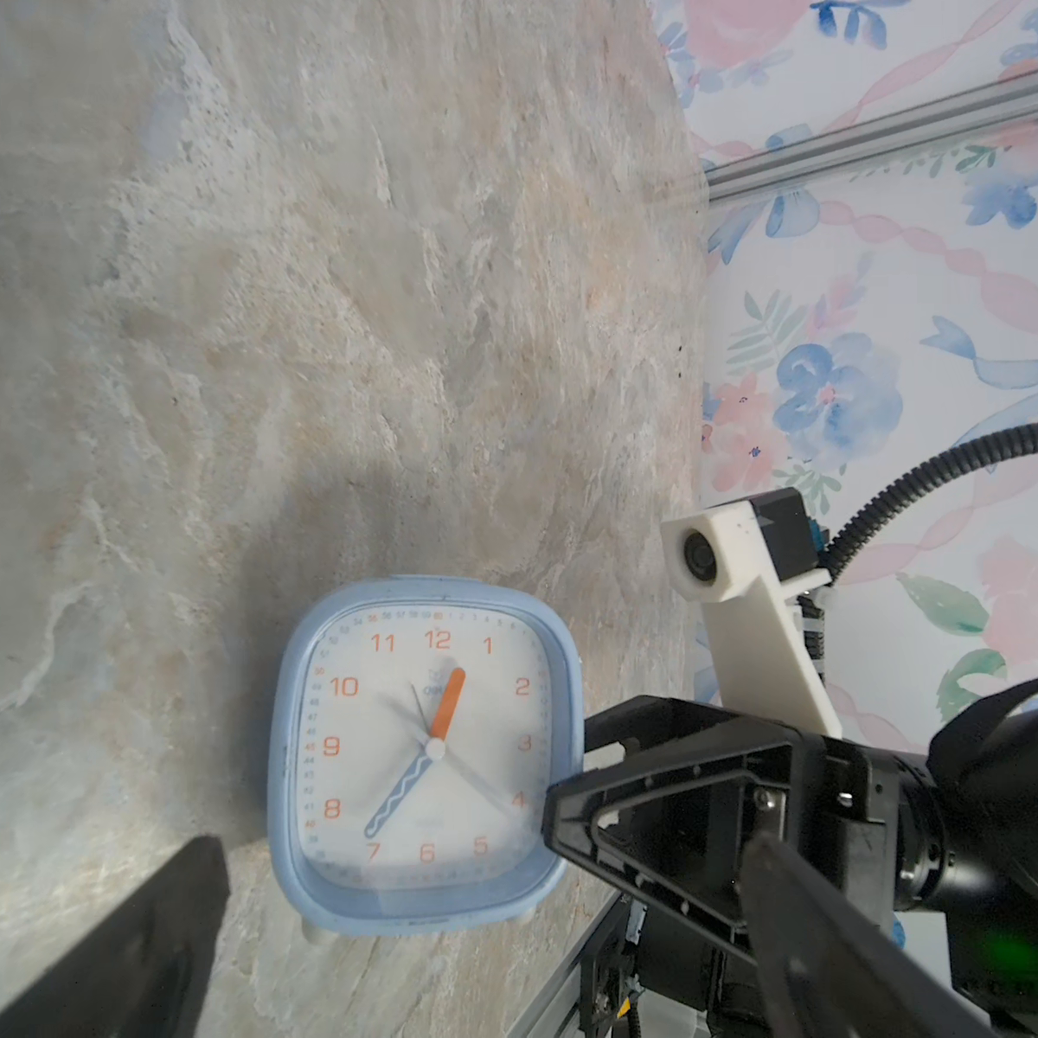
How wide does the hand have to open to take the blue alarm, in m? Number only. 0.090
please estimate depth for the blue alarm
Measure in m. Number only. 0.170
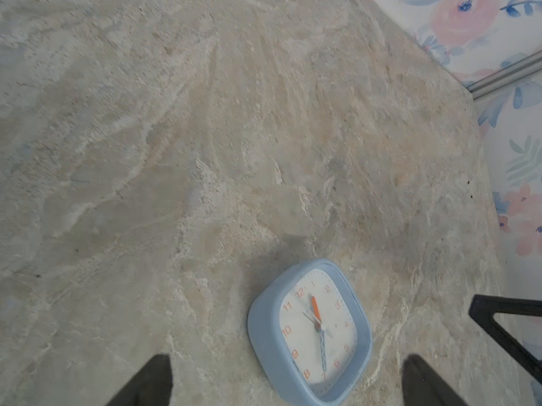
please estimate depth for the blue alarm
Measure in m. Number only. 0.248
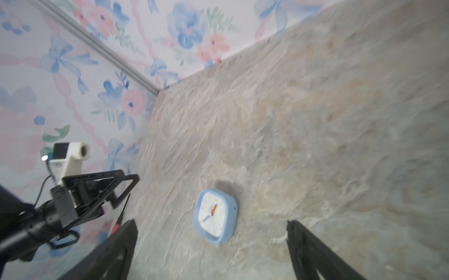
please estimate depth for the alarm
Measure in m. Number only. 0.335
